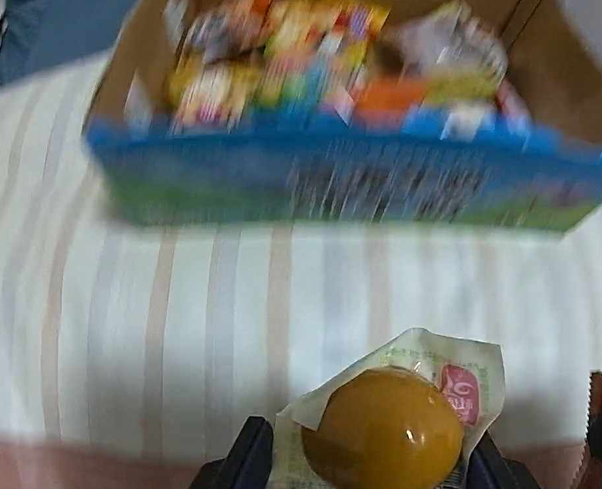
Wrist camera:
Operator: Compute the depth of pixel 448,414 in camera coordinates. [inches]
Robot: 3.6 inches
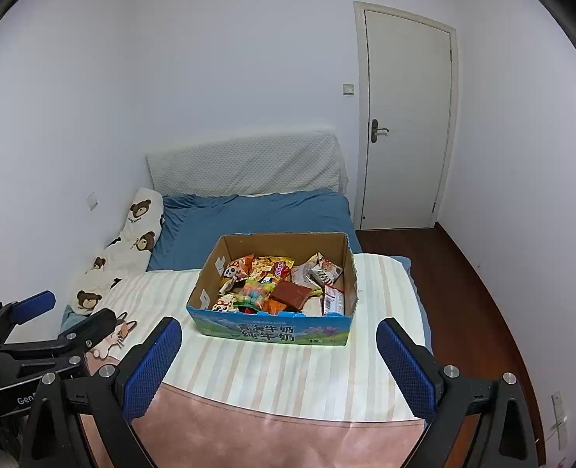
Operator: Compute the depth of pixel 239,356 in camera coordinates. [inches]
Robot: 18.2 inches
